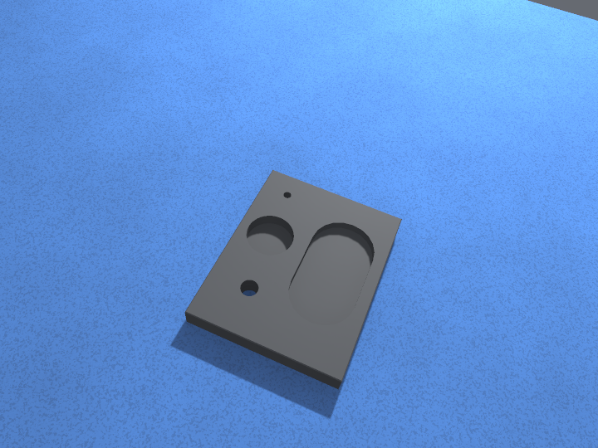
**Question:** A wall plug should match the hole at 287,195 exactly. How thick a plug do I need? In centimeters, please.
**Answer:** About 0.5 cm

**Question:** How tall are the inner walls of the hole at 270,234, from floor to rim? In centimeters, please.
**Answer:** About 0.8 cm

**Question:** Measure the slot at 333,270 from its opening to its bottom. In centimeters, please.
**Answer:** About 0.6 cm

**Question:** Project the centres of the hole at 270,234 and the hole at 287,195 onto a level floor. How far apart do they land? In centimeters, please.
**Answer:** About 3.2 cm

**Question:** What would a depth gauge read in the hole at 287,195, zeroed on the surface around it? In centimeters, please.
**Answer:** About 0.5 cm

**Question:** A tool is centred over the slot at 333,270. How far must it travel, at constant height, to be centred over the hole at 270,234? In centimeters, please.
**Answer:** About 4.3 cm

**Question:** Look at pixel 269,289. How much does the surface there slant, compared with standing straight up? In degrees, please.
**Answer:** About 90 deg

